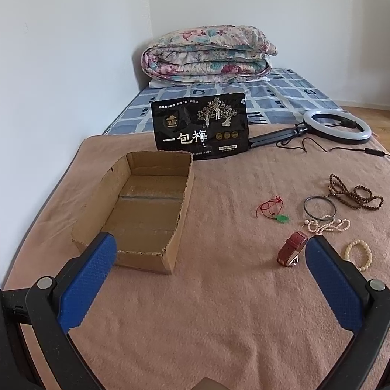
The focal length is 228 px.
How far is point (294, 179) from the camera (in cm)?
48.5
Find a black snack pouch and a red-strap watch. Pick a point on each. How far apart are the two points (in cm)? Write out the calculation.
Black snack pouch: at (200, 128), depth ≈ 55.5 cm
Red-strap watch: at (291, 247), depth ≈ 29.1 cm
Gap in the image plane ≈ 25.2 cm
Depth gap = 55.5 − 29.1 = 26.4 cm
Total distance = √(gap in the image plane² + depth gap²) = √(25.2² + 26.4²) = 36.5 cm
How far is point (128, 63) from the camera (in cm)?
103.4
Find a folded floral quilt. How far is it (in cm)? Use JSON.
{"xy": [208, 54], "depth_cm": 111.6}
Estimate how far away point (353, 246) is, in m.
0.323
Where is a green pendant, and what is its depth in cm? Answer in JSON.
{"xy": [272, 210], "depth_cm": 41.6}
